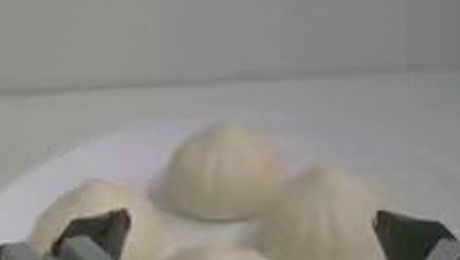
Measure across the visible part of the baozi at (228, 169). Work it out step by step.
Real span: about 6.9 cm
Opposite edges: (194, 219), (253, 133)
Span in pixels = sqrt((253 - 194)^2 + (219 - 133)^2) = 104 px
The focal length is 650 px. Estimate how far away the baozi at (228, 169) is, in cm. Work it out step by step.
Distance from the camera = focal length * real span / span in pixels = 650 * 6.9 / 104 = 43.1 cm
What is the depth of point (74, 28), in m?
0.604
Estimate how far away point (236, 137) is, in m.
0.430
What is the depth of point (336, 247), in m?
0.347
